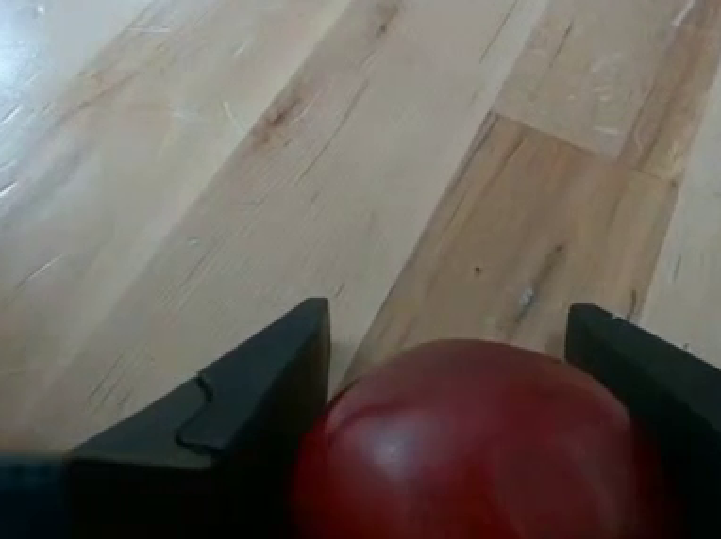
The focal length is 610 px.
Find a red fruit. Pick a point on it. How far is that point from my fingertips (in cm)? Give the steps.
Where the fingertips would meet: pixel (449, 341), depth ≈ 11.0 cm
Red fruit: pixel (478, 466), depth ≈ 6.7 cm
Forward = object depth − fingertip depth = 6.7 − 11.0 = -4.3 cm
Right of the fingertips ≈ -0.1 cm
Down from the fingertips ≈ 0.6 cm
Distance = √(forward² + right² + down²) = √((-4.3)² + (-0.1)² + 0.6²) = 4.3 cm
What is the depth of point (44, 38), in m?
0.14
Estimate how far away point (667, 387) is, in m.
0.07
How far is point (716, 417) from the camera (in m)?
0.07
